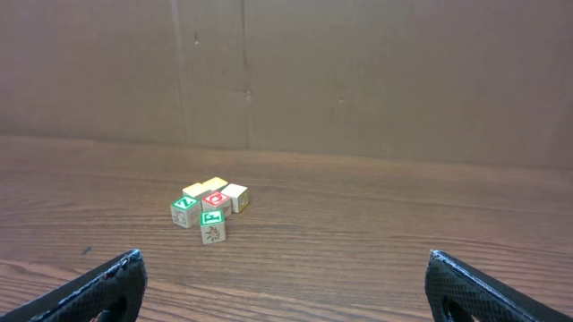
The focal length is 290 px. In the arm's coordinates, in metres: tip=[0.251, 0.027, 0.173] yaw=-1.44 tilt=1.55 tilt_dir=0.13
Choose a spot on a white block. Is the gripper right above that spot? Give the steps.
White block: at (185, 207)
Where the gripper would land: below the image
Error right in the image ≈ -0.136 m
Error up in the image ≈ 0.257 m
Image right, in the arm's axes = (cos(yaw), sin(yaw)) = (cos(-1.44), sin(-1.44)) = (0.130, -0.991)
Image up, in the arm's axes = (-sin(yaw), cos(yaw)) = (0.991, 0.130)
Move = error right × image right + error up × image up = -0.136 × (0.130, -0.991) + 0.257 × (0.991, 0.130) = (0.237, 0.168) m
New position = tip + move = (0.251, 0.027) + (0.237, 0.168) = (0.488, 0.195) m
Distance to move = √(0.237² + 0.168²) = 0.291 m
Lined up (within 0.02 m)? 0.291 ≥ 0.02, so no
